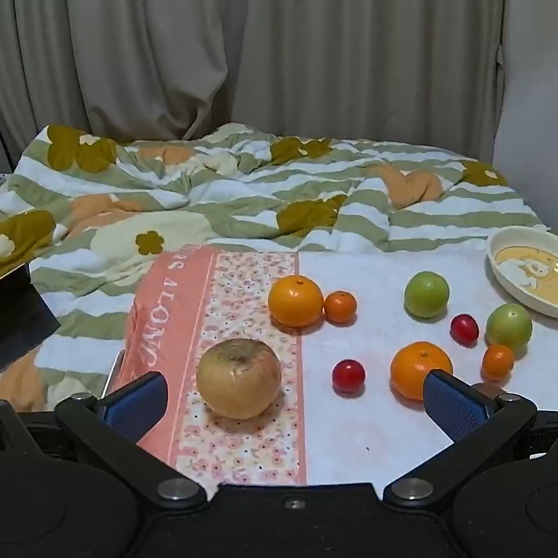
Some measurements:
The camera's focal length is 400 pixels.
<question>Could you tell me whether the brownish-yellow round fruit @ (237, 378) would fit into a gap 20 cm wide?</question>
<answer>Yes</answer>
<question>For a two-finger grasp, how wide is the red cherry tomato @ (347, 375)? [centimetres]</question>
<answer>Approximately 3.0 cm.</answer>
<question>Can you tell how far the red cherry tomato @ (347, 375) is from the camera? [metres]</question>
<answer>Close to 0.352 m.</answer>
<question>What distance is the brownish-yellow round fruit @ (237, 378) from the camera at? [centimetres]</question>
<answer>Close to 30.5 cm.</answer>
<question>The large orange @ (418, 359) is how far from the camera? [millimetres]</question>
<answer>It's 343 mm away.</answer>
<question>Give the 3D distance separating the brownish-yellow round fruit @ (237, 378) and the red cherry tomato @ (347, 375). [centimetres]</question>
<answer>approx 10.4 cm</answer>
